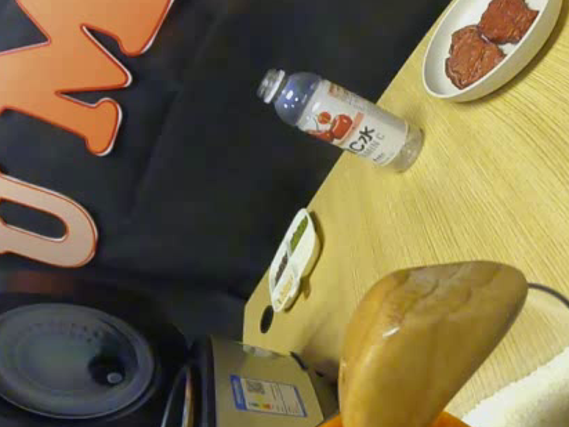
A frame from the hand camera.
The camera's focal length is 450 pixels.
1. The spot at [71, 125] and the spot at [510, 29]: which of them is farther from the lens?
The spot at [71, 125]
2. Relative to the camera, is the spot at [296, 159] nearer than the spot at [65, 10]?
No
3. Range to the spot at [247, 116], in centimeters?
72.5 centimetres
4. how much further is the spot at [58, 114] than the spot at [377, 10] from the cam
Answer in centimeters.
11.3 centimetres
